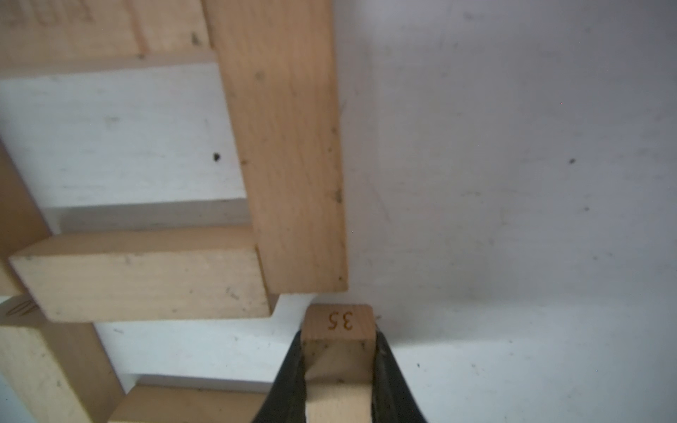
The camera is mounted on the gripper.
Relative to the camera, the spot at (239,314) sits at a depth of 7 cm.
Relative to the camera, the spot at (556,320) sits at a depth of 9 cm.
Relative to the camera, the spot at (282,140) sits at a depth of 5 cm.
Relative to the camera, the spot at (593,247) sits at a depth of 8 cm.
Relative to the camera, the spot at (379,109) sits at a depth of 6 cm.
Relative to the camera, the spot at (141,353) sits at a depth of 10 cm.
